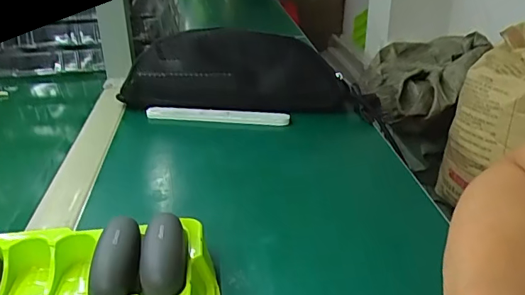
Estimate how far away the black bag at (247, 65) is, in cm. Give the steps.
Endpoints: (122, 83), (348, 91)
Real size ≈ 29.1 cm
Apparent size = √((348 - 122)² + (91 - 83)²) = 226 px
Focal length ≈ 470 px
Depth = focal length × real size / apparent size = 470 × 29.1 / 226 = 60.5 cm
